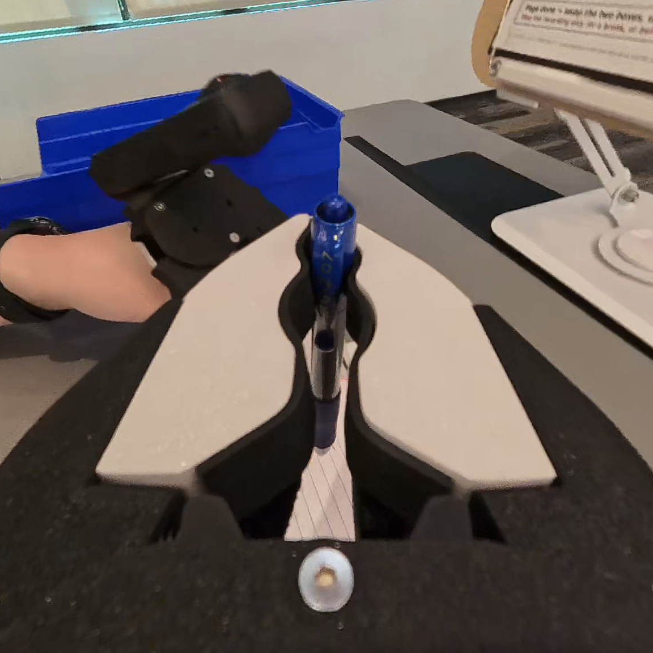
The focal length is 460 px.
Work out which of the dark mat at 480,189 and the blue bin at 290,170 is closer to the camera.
the blue bin
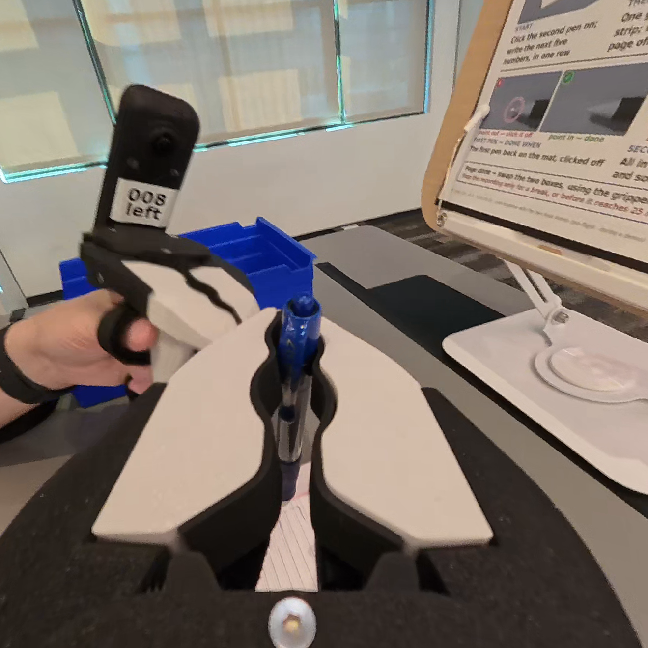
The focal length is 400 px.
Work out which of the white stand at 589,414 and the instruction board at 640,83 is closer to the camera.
the instruction board
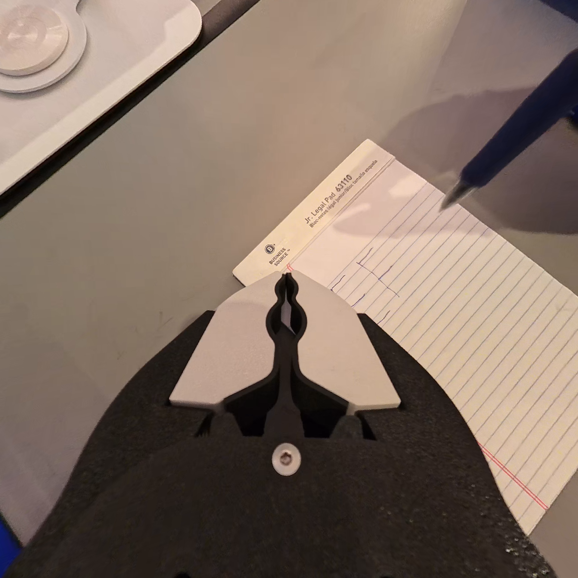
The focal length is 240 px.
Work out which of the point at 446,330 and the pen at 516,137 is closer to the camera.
the pen at 516,137
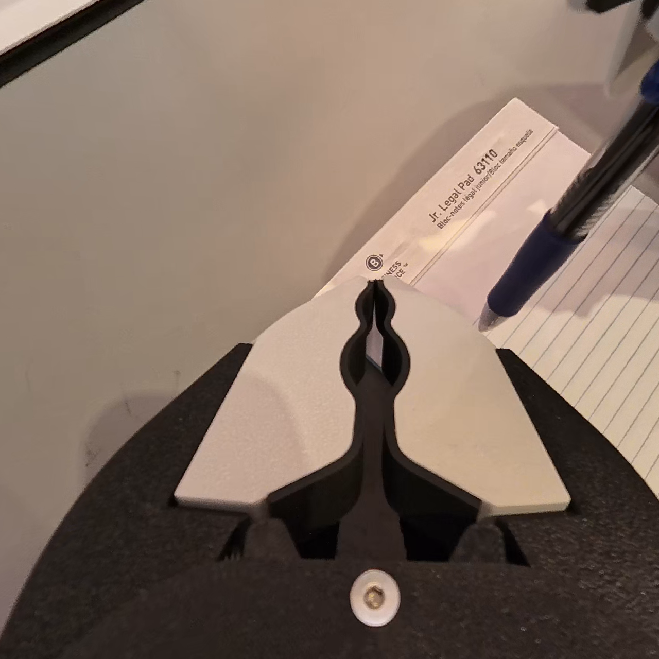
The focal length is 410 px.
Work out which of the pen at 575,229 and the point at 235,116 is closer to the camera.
the pen at 575,229
